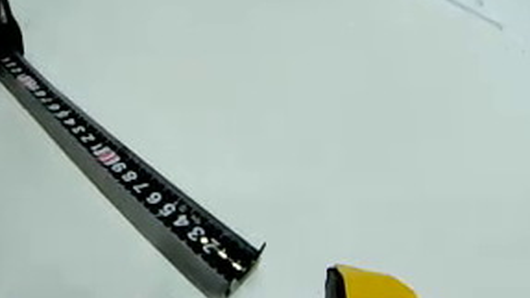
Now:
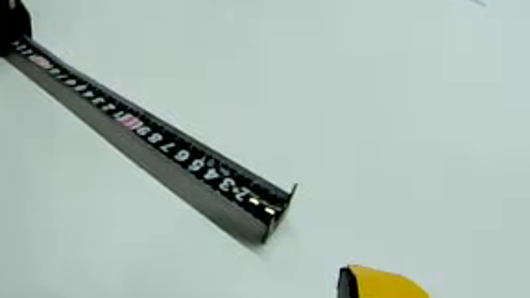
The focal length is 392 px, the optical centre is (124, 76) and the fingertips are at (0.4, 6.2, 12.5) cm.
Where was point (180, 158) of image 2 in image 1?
[151, 200]
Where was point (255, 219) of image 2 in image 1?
[219, 275]
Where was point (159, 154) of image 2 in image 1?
[131, 195]
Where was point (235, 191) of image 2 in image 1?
[203, 242]
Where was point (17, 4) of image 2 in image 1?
[8, 19]
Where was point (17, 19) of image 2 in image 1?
[9, 34]
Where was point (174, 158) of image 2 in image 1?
[146, 200]
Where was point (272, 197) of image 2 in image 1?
[240, 251]
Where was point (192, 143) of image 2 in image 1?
[166, 185]
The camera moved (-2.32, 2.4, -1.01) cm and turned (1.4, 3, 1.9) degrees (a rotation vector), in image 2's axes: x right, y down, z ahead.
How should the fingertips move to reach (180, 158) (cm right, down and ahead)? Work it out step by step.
In image 1: (151, 200)
Lens distortion: small
Corrected for the turn = (151, 200) rotated by (-1.4, -3, -1.9) degrees = (135, 210)
Shift in y = 210 - 158 = 52 px
Pixels from centre = 210 - 76 = 134 px
Depth = (focal length * move down - pixels from centre * move ahead) / shift = (392 * 2.4 - 134 * (-1.01)) / 52 = (940.8 - (-135.34)) / 52 = 1076.14 / 52 = 20.7 cm
Right of the camera = (x - centre x) * depth / focal length = (180 - 124) * 20.7 / 392 = 3.0 cm
Down from the camera = (y - centre y) * depth / focal length = (158 - 76) * 20.7 / 392 = 4.3 cm
Offset = (right, down, depth) - fingertips = (3.0, 4.3, 20.7) - (0.4, 6.2, 12.5) = (2.6, -1.9, 8.2) cm
Would closing now pinch that exact spot? no
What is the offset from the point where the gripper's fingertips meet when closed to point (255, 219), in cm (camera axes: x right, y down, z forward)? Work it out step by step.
In image 1: (219, 275)
Lens distortion: too large to triangulate
Depth by eye: about 16.4 cm
Right of the camera: about 6.0 cm
Down from the camera: about 6.5 cm
Offset = (right, down, depth) - fingertips = (6.0, 6.5, 16.4) - (0.4, 6.2, 12.5) = (5.6, 0.3, 3.9) cm
Would closing now pinch that exact spot? no
